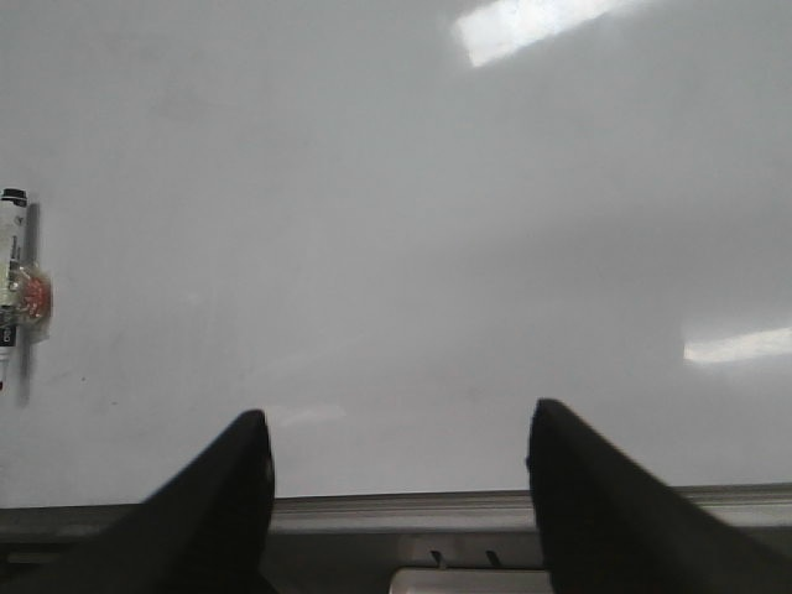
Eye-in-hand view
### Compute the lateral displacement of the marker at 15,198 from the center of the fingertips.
26.7 centimetres left

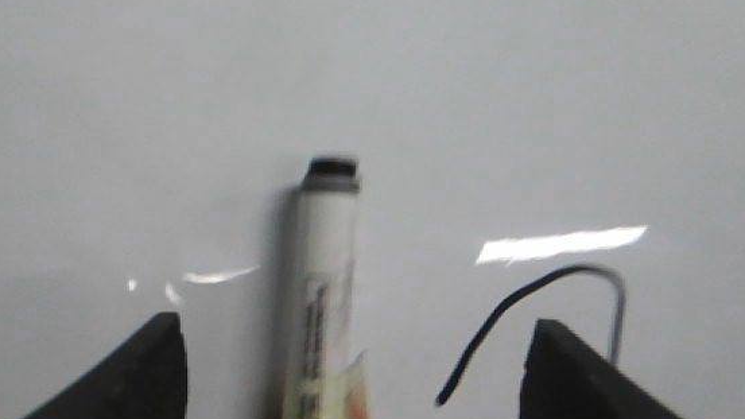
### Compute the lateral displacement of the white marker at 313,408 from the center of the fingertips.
1.1 centimetres left

